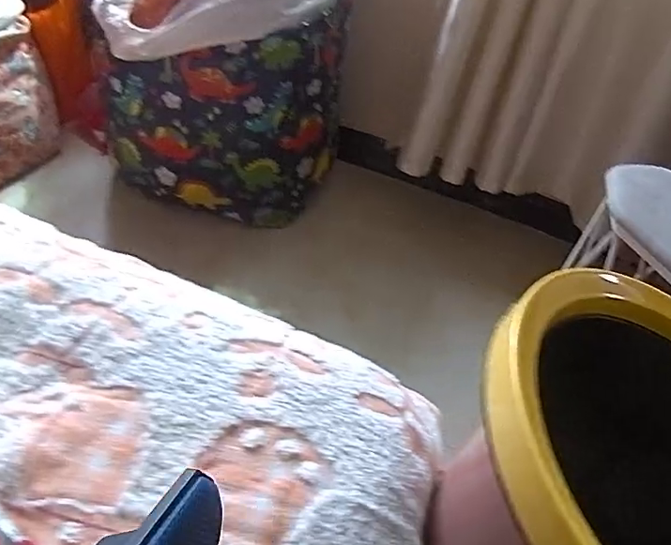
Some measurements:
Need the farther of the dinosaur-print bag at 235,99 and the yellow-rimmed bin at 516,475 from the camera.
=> The dinosaur-print bag
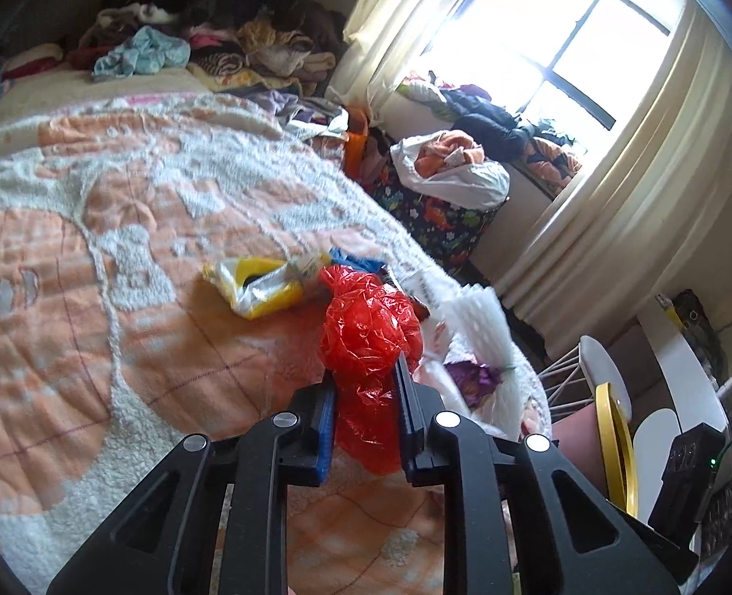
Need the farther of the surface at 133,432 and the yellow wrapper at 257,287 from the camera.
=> The yellow wrapper at 257,287
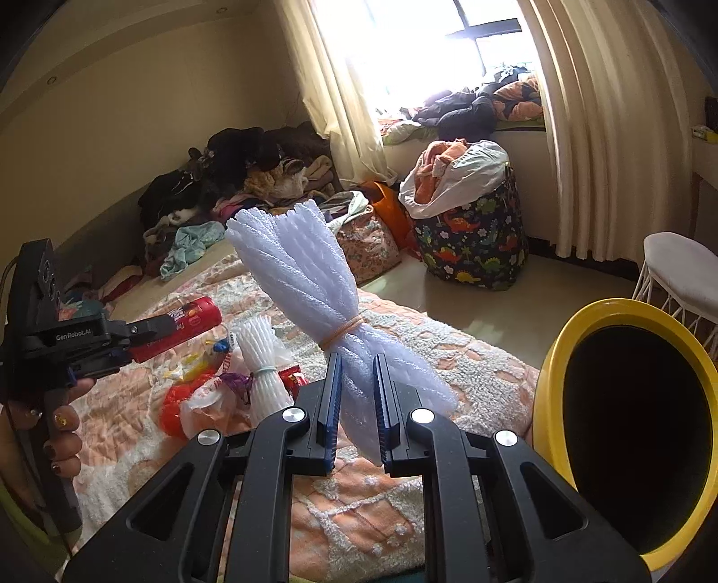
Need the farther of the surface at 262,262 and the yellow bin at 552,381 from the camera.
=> The yellow bin at 552,381
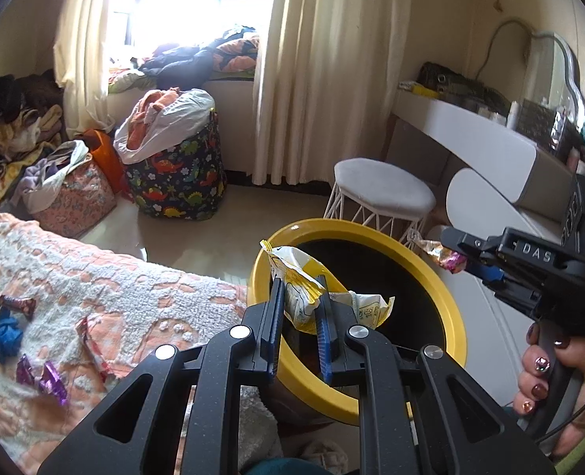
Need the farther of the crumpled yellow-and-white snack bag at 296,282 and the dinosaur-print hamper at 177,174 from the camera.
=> The dinosaur-print hamper
